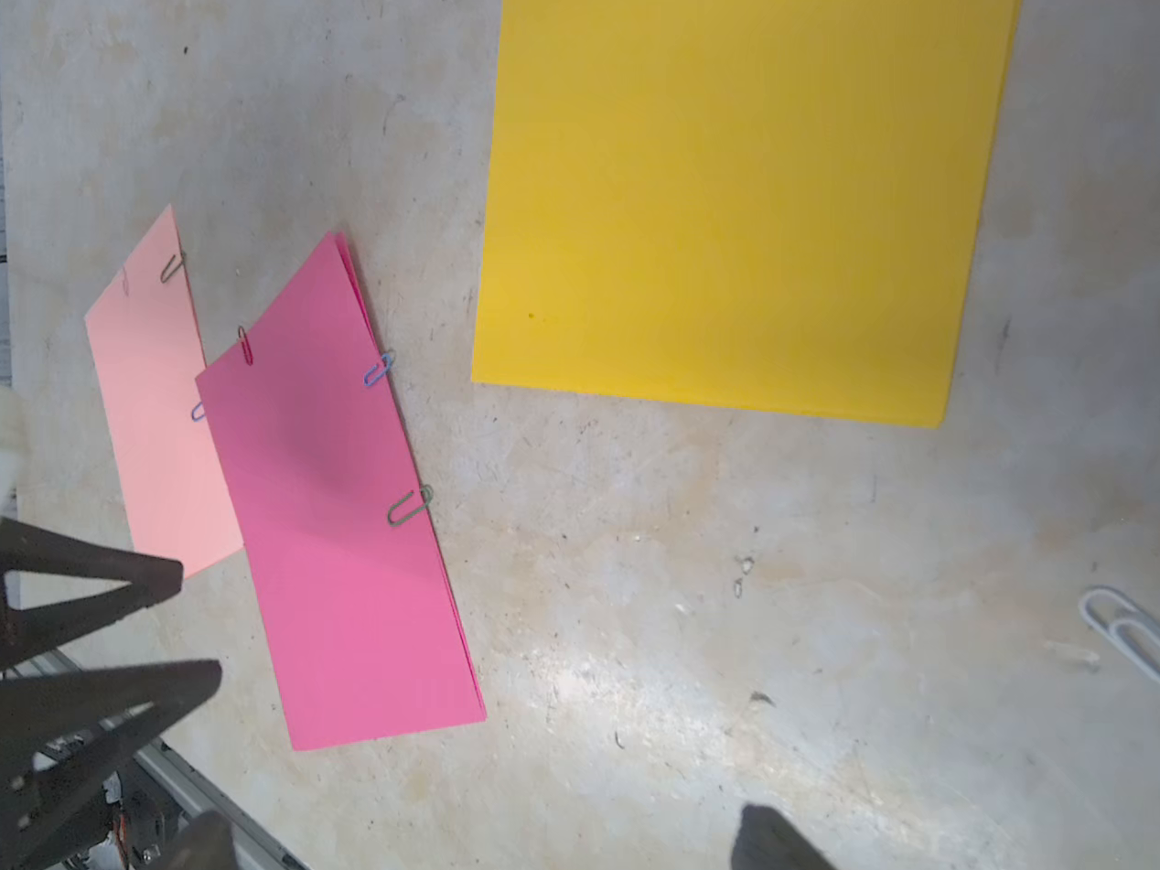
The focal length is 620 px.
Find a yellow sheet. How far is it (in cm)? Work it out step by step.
Position in the image: (743, 144)
Edges: (495, 119), (989, 158)
Apparent size = √((989 − 495)² + (158 − 119)²) = 496 px
Physical size ≈ 14.5 cm
Depth = focal length × physical size ÷ apparent size = 620 × 14.5 ÷ 496 = 18.1 cm
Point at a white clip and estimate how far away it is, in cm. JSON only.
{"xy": [1151, 647], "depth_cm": 12.8}
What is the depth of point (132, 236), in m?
0.406
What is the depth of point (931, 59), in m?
0.143
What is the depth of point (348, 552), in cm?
28.8
